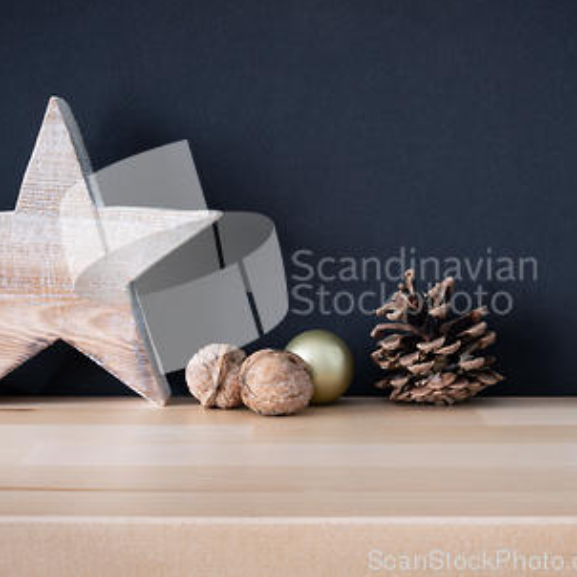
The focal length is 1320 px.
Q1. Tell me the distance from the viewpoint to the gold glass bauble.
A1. The depth is 28.6 inches.

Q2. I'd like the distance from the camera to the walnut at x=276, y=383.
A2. The walnut at x=276, y=383 sits about 27.5 inches away.

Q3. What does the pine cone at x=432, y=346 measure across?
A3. 2.8 inches

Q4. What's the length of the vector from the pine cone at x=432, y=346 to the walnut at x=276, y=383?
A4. They're about 3.5 inches apart.

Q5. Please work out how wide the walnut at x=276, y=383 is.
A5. Best guess: 1.6 inches.

